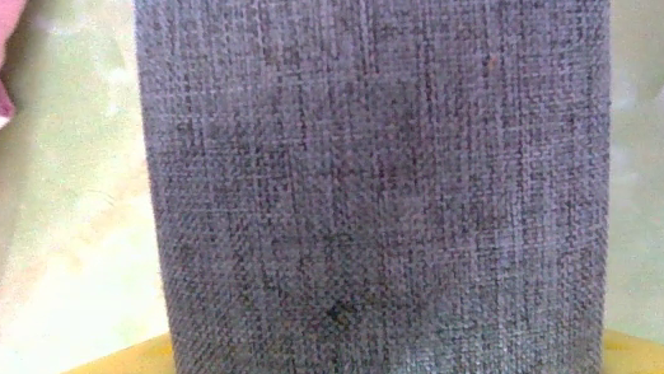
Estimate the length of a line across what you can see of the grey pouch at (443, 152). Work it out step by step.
Real span: about 5.7 cm
Opposite edges: (146, 152), (608, 152)
Apparent span = 608 - 146 = 462 px
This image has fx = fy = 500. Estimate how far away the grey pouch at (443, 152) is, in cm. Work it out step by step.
Depth = focal length * real span / apparent span = 500 * 5.7 / 462 = 6.2 cm
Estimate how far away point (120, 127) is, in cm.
14.9
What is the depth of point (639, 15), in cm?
11.2
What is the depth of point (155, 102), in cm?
6.1
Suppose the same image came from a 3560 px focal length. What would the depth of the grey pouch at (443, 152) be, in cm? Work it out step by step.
Depth = focal length * real span / apparent span = 3560 * 5.7 / 462 = 43.9 cm
